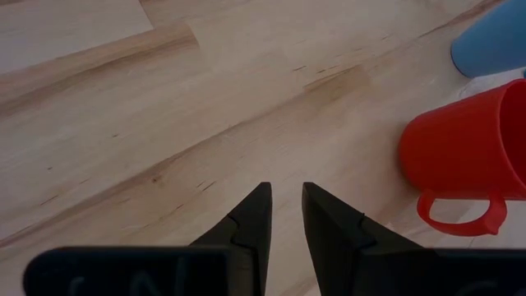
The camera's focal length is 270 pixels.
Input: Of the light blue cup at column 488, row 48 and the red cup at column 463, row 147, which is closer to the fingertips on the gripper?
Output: red cup
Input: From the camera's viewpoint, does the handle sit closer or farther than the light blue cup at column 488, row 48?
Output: closer
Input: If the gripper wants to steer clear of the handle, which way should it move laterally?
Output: left
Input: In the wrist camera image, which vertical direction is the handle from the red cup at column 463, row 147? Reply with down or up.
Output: down
